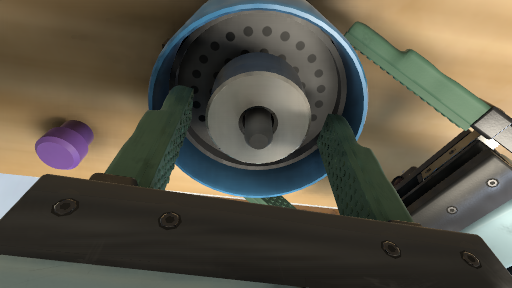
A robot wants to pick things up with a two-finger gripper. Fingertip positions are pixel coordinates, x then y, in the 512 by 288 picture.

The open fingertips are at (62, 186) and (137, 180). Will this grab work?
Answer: No

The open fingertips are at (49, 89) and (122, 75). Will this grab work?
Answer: No

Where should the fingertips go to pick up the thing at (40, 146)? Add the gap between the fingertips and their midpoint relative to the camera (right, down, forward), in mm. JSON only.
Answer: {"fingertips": [[43, 114], [103, 155]], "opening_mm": 54, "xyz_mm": [-151, -6, 231]}

